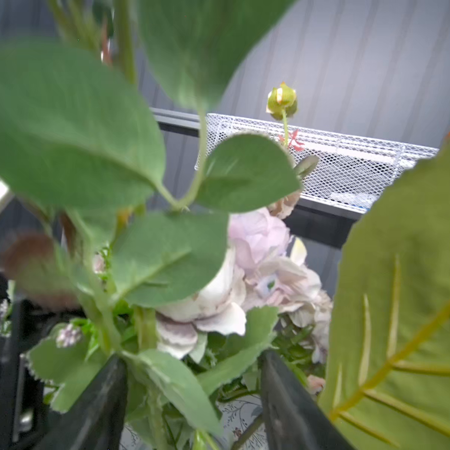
Camera view: the big green leaf at [447, 372] left or right of the gripper? -> right
Estimate the distance from the camera to the big green leaf at [447, 372]. I need it in centimeters. -> 7.2
